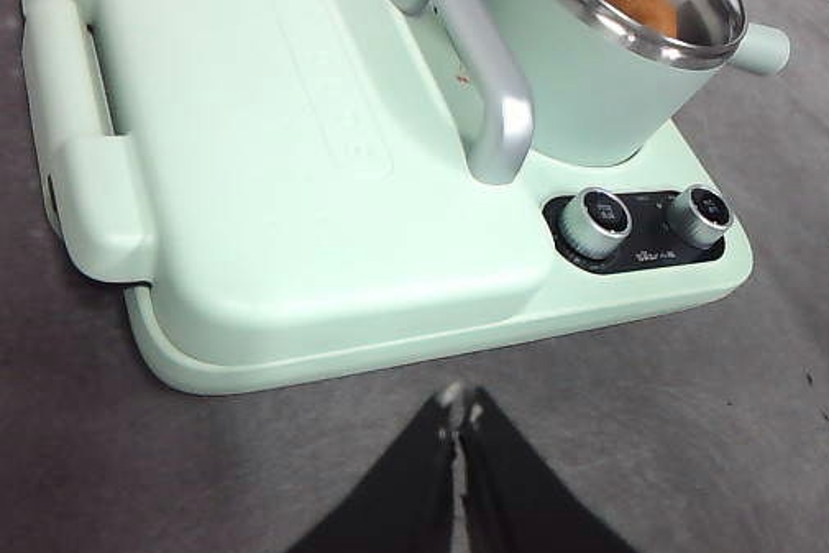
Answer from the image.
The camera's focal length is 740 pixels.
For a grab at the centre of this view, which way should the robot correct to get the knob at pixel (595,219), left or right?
right
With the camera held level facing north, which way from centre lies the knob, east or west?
east
